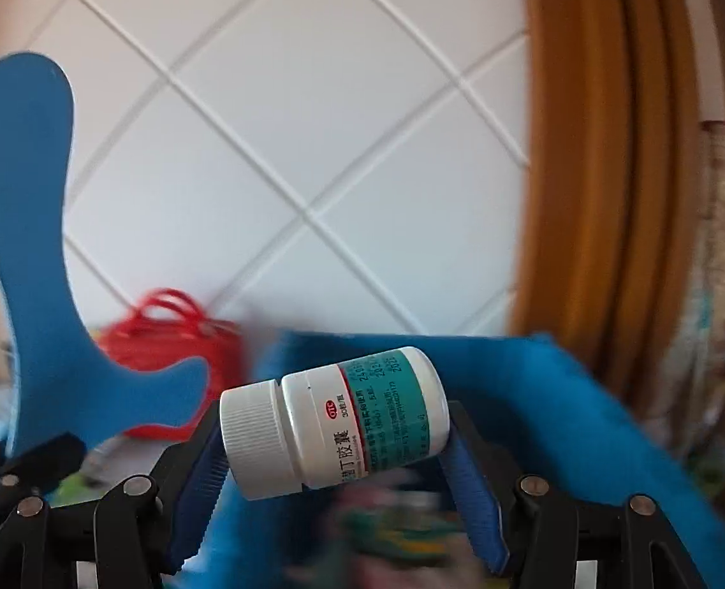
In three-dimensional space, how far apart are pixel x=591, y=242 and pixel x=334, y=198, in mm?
The distance is about 506 mm.
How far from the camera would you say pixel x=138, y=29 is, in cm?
That's 57.8 cm.
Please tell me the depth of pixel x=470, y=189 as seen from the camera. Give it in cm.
Around 75.3 cm.
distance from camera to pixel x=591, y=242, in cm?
I'd estimate 66.3 cm.
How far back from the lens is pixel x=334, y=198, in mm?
Around 734 mm.
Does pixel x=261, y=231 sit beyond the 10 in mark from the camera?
Yes
